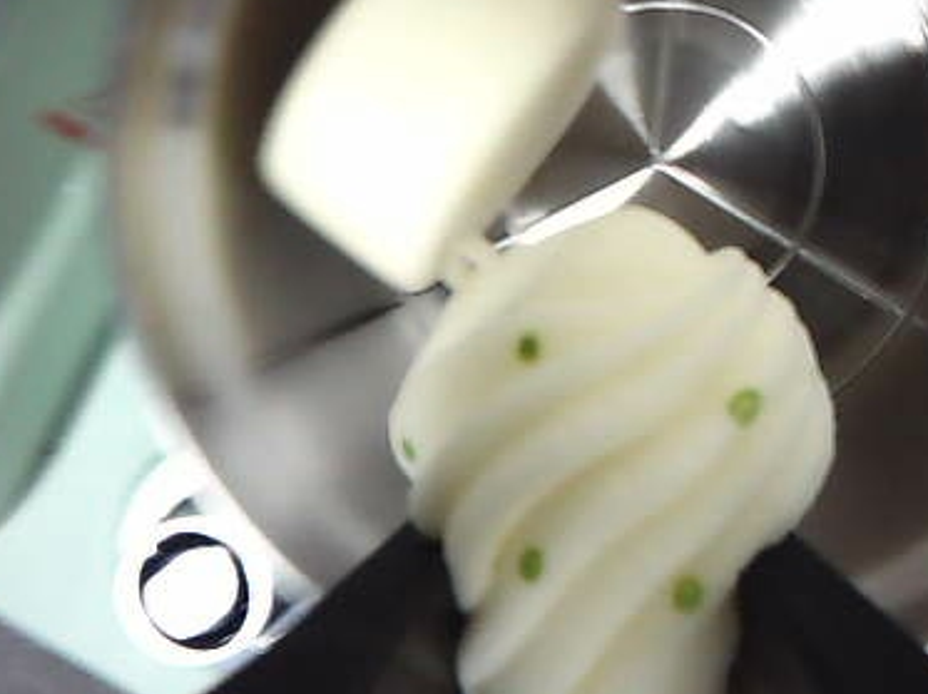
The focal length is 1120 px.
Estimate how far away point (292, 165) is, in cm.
17.7
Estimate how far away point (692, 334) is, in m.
0.10
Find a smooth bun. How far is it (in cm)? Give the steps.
Pixel: (439, 83)
Endpoints: (334, 7), (542, 162)
Size in the image = √((542 − 334)² + (162 − 7)²) = 259 px
Actual size ≈ 4.2 cm
Depth = focal length × actual size / size in the image = 1120 × 4.2 / 259 = 18.2 cm
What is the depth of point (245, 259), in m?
0.18
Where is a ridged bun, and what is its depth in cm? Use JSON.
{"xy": [618, 466], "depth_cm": 10.0}
